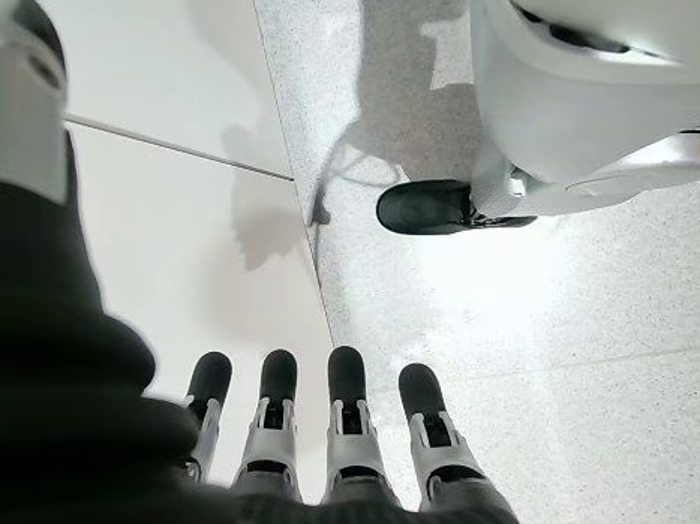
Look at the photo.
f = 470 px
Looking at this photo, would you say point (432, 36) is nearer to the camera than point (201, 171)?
no
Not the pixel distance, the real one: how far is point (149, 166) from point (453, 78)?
44.8 centimetres
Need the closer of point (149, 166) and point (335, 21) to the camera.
point (149, 166)
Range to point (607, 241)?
58.9 centimetres
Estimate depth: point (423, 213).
57.1 centimetres
